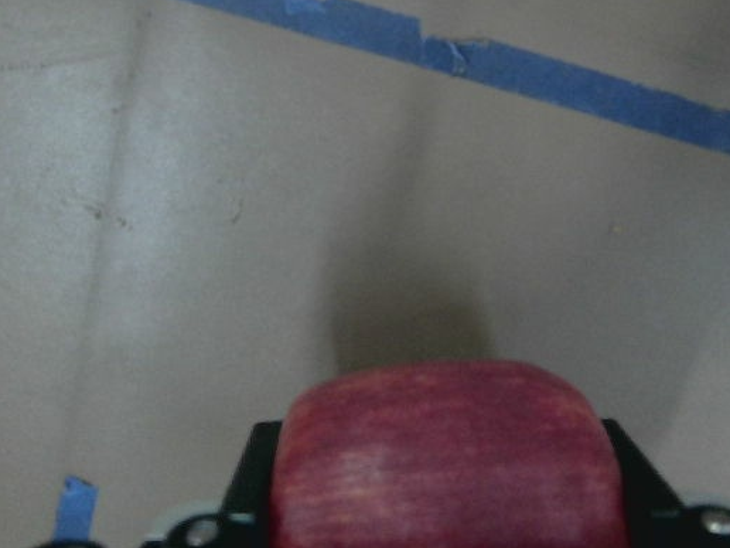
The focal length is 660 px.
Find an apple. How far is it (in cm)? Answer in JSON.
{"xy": [440, 456], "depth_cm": 12.8}
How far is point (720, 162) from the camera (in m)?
0.159
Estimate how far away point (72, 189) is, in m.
0.159
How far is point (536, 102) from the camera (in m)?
0.154
